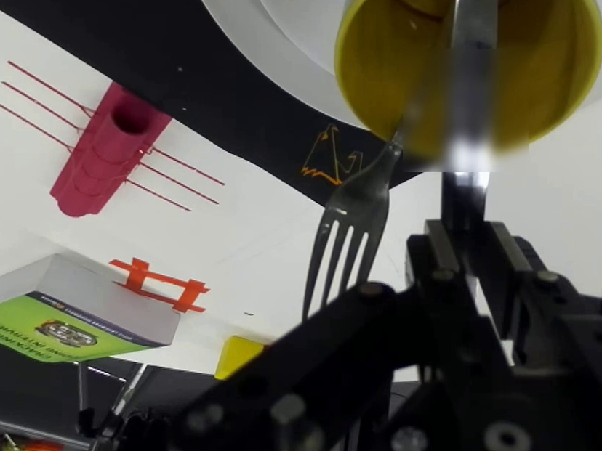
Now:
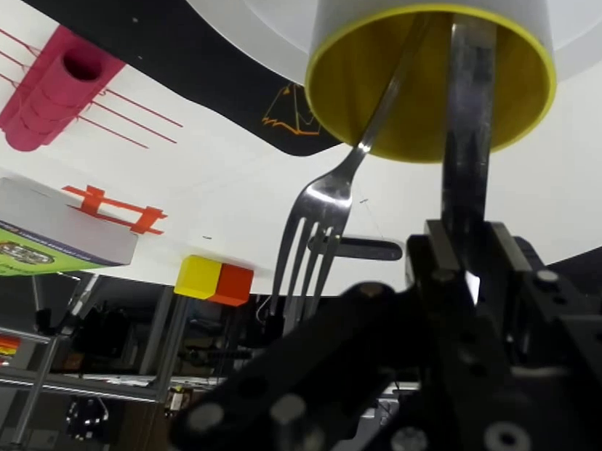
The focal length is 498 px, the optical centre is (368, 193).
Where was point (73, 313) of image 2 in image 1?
[116, 413]
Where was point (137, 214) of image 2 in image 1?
[180, 289]
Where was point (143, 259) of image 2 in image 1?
[184, 341]
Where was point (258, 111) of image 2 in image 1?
[297, 160]
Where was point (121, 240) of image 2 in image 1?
[163, 319]
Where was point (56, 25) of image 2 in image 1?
[109, 83]
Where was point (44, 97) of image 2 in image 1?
[95, 156]
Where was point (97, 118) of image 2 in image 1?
[143, 181]
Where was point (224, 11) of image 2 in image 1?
[261, 43]
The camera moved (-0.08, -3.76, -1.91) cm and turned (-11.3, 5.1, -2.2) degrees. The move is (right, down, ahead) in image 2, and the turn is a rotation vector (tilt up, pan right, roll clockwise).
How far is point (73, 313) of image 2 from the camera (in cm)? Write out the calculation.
In image 1: (116, 413)
Lens distortion: small
Without the rotation = (116, 413) rotated by (11.3, -5.1, 2.2) degrees = (69, 301)
Parallax in y = 301 - 313 = -12 px
Pixels from centre = 301 - 193 = 108 px
Depth = (focal length * move down - pixels from centre * move ahead) / parallax = (498 * (-3.76) - 108 * (-1.91)) / (-12) = (-1872.48 - (-206.28)) / (-12) = -1666.2 / (-12) = 138.8 cm
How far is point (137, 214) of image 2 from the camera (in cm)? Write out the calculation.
In image 1: (180, 289)
Lens distortion: small
Without the rotation = (180, 289) rotated by (11.3, -5.1, 2.2) degrees = (129, 183)
Parallax in y = 183 - 214 = -31 px
Pixels from centre = 183 - 193 = -10 px
Depth = (focal length * move down - pixels from centre * move ahead) / parallax = (498 * (-3.76) - (-10) * (-1.91)) / (-31) = (-1872.48 - 19.1) / (-31) = -1891.58 / (-31) = 61.0 cm
